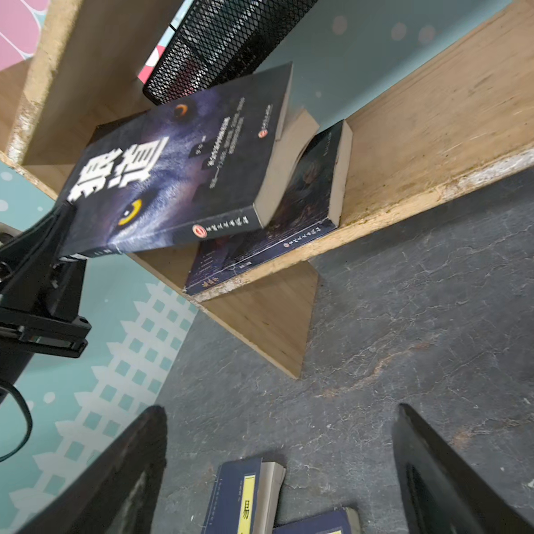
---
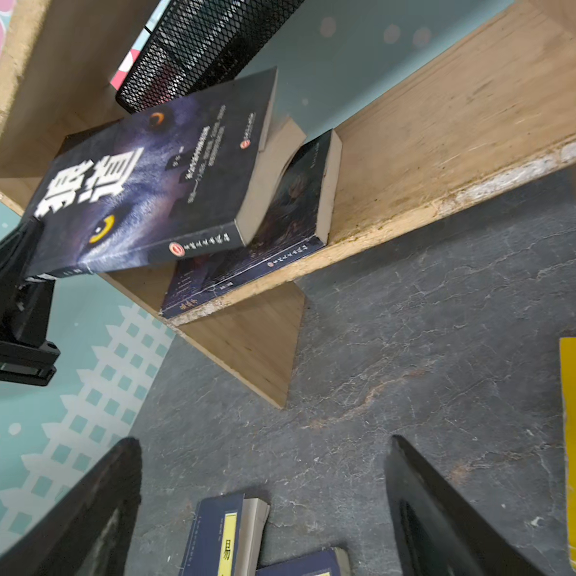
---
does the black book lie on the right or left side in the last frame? Left.
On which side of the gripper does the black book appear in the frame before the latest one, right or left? Left.
